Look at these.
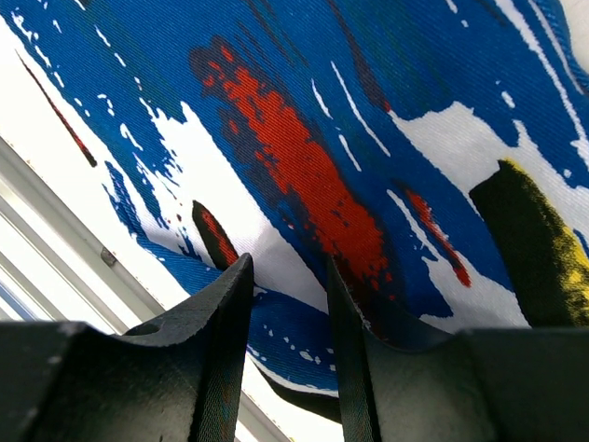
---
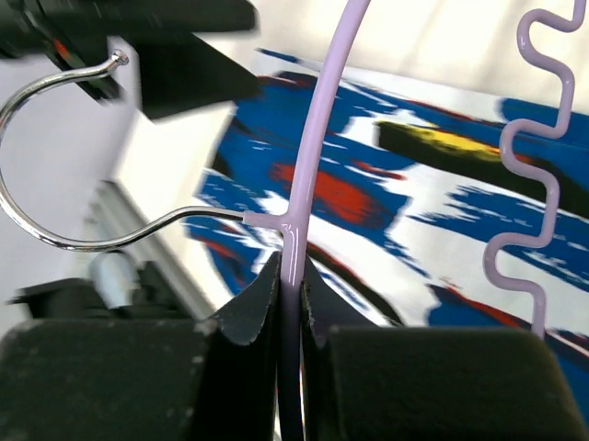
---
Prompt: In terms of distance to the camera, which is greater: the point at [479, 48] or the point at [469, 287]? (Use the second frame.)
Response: The point at [479, 48], it's more distant.

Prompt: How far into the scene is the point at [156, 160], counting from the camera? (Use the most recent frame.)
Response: Somewhere near 49.3 centimeters.

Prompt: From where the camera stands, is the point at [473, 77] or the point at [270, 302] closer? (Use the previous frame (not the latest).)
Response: That's the point at [473, 77].

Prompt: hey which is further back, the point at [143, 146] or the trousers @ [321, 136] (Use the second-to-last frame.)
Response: The point at [143, 146], I'd say.

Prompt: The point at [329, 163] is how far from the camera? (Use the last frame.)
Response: 29.7 centimeters or so.

